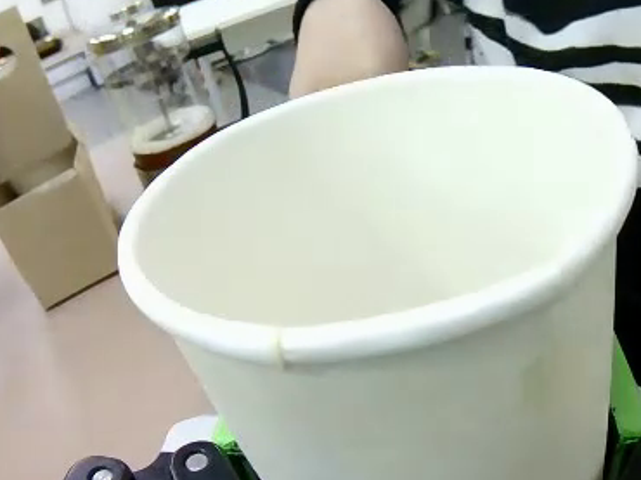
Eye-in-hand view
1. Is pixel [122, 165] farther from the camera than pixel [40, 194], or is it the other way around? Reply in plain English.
Pixel [122, 165], I'd say.
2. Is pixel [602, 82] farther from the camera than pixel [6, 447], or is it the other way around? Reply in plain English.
Pixel [6, 447], I'd say.
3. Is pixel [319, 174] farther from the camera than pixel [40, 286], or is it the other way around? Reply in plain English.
Pixel [40, 286], I'd say.
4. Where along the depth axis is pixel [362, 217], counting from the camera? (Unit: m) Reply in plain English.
Maybe 0.144m.
